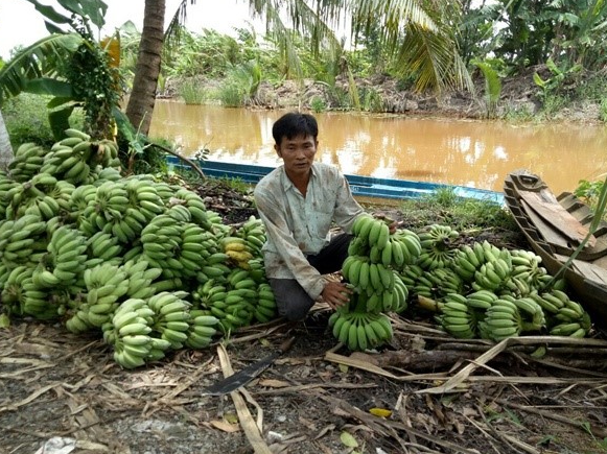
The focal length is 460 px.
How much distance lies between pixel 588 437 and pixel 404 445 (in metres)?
0.88

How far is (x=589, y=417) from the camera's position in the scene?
7.42 ft

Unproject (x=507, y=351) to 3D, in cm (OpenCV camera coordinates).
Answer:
(114, 69, 261)

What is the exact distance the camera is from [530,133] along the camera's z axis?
1473 cm

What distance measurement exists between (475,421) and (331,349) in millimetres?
858

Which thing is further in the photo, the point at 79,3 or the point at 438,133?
the point at 438,133

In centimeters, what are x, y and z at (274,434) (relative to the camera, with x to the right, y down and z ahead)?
(-13, 91, 205)

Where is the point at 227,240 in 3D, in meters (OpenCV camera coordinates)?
(-0.53, 0.09, 3.18)

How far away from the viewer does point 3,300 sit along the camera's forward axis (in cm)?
282

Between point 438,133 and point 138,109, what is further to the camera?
point 438,133

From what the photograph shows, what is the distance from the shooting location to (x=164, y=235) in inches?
108

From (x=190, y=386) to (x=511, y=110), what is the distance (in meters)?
18.0

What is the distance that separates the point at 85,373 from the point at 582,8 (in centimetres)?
1906

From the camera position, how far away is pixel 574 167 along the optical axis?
9990 mm

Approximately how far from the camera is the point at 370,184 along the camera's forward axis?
6974 mm

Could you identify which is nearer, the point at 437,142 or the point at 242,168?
the point at 242,168

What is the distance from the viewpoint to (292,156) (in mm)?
2723

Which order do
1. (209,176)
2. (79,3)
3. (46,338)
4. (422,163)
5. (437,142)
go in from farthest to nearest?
1. (437,142)
2. (422,163)
3. (209,176)
4. (79,3)
5. (46,338)

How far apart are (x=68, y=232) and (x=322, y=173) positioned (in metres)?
1.62

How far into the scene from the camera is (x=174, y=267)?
2839 mm

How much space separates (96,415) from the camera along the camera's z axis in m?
2.10

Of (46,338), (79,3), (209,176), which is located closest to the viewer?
(46,338)

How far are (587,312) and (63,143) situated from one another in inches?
146
